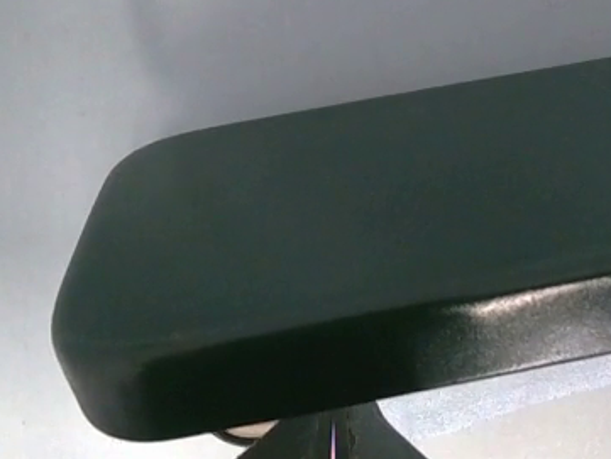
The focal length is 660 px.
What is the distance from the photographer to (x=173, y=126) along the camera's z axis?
5.85 inches

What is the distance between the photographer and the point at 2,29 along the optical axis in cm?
13.9

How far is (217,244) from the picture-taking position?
9.4cm

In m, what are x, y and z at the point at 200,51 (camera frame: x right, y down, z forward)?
(-0.022, -0.037, 0.143)

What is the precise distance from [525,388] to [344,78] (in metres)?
0.091

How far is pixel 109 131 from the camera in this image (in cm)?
14.8

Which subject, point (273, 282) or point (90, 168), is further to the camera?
point (90, 168)

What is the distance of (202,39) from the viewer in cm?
14.3

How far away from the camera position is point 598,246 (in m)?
0.079

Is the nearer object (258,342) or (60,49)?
(258,342)

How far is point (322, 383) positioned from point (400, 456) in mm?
19

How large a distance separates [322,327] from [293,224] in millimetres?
24

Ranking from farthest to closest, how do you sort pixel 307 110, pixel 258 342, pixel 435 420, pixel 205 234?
pixel 435 420 → pixel 307 110 → pixel 205 234 → pixel 258 342

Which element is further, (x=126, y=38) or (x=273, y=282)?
(x=126, y=38)

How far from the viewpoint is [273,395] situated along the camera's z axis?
0.259 ft

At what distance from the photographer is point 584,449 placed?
19.1 cm

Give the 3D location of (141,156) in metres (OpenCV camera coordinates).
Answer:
(-0.031, -0.014, 0.130)

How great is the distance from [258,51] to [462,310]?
0.087 meters

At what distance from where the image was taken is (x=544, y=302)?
7.7 cm

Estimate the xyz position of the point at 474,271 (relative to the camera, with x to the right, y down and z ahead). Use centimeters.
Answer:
(2.0, 0.5, 7.9)

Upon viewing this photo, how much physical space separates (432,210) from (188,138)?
0.062 metres

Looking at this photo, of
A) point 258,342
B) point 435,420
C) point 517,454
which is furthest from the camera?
point 517,454
